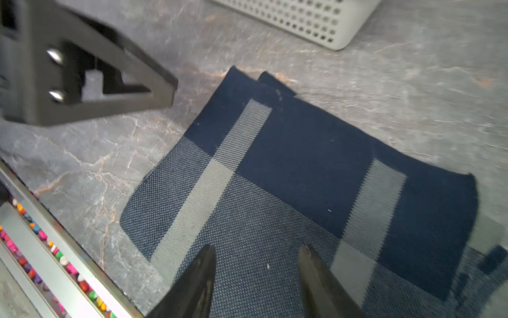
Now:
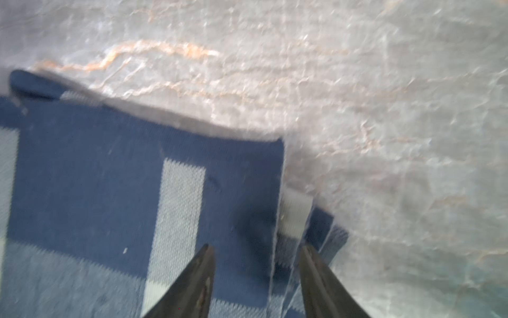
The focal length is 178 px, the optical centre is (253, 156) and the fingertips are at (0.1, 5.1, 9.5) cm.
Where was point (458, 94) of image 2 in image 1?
[456, 132]
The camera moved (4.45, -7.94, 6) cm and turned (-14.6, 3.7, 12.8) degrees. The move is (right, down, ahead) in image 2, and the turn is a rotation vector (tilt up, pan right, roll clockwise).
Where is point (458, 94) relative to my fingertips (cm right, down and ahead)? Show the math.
In image 1: (456, 132)
Lens distortion: small
Without the rotation = (456, 132) rotated by (14.6, -3.7, -12.8) degrees = (434, 41)
Shift in y = 41 - 94 = -53 px
Pixels from centre = 41 - 156 = -115 px
Depth = (focal length × move down - pixels from centre × move ahead) / shift = (178 × (-7.94) - (-115) × 6) / (-53) = (-1413.32 - (-690)) / (-53) = -723.32 / (-53) = 13.6 cm
Right of the camera ≈ 15.7 cm
Down from the camera ≈ -4.5 cm
Offset = (right, down, depth) - fingertips = (15.7, -4.5, 13.6) - (0.1, 5.1, 9.5) = (15.6, -9.6, 4.1) cm
Is that point where the fingertips would close? no
